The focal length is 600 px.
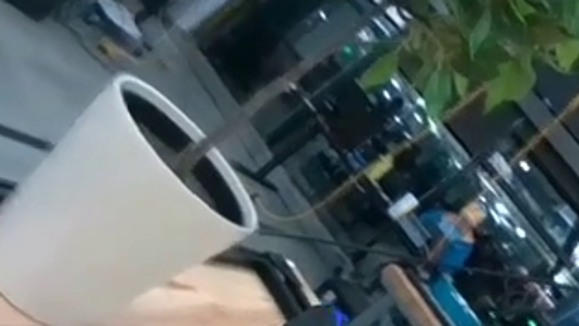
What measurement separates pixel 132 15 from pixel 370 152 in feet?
6.663

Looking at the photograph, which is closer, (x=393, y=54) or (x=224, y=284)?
(x=393, y=54)

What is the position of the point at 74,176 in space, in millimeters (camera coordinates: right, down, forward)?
(-128, 10, 397)

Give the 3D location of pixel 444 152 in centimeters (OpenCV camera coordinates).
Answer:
(121.8, -8.5, 461.3)

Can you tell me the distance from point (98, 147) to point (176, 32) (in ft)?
15.710

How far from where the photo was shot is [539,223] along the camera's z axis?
4.399 m

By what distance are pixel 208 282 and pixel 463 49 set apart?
0.426 m

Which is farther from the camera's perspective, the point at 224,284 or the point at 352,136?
the point at 352,136

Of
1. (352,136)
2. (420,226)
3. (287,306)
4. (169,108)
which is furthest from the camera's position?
(352,136)

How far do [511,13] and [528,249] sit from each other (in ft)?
14.465

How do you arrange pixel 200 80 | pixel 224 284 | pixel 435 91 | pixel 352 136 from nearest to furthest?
pixel 435 91 → pixel 224 284 → pixel 352 136 → pixel 200 80

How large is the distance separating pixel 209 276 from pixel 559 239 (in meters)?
4.272

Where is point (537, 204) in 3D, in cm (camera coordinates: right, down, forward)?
(193.0, 31.3, 443.2)

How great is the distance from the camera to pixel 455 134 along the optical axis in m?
4.688

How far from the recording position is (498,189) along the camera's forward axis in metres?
4.497

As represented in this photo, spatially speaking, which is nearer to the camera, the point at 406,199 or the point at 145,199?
the point at 145,199

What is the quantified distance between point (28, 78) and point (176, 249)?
2.987m

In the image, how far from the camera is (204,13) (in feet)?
16.309

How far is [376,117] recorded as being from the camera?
4.787 metres

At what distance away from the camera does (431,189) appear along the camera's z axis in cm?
455.9

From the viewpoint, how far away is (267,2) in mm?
5030

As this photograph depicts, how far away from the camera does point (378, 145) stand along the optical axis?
15.611ft

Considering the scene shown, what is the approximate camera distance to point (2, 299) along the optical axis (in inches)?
16.20
